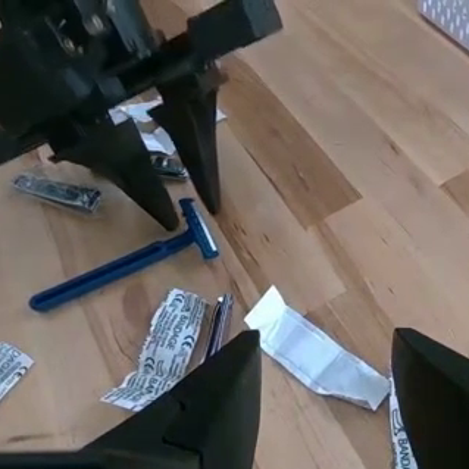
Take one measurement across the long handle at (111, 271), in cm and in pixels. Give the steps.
Actual size ≈ 10.1 cm
Edge pixels: (32, 307), (190, 237)
Size in pixels = √((190 - 32)² + (307 - 237)²) = 173 px
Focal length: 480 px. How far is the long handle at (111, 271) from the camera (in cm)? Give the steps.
Distance from the camera = focal length · actual size / size in pixels = 480 · 10.1 / 173 = 28.0 cm
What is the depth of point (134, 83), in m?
0.25
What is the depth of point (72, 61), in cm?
19.4
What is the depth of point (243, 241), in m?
0.30
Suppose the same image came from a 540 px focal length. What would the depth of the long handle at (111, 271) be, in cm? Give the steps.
Distance from the camera = focal length · actual size / size in pixels = 540 · 10.1 / 173 = 31.5 cm
